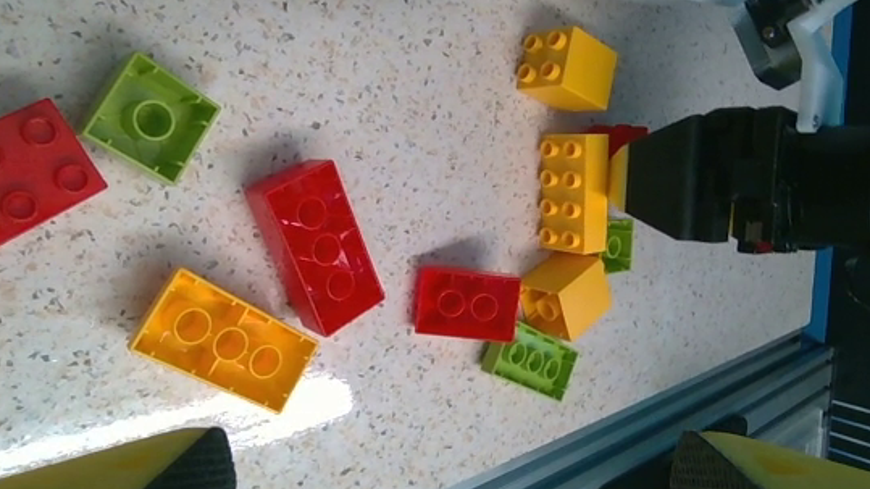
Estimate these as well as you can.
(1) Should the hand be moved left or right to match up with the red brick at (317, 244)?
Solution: left
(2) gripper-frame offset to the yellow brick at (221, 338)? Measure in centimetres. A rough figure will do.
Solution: left by 8 centimeters; down by 6 centimeters; forward by 12 centimeters
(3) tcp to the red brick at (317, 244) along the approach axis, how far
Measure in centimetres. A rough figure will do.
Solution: approx. 15 centimeters
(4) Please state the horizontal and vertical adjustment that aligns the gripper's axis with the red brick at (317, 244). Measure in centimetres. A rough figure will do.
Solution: left by 5 centimeters; down by 4 centimeters
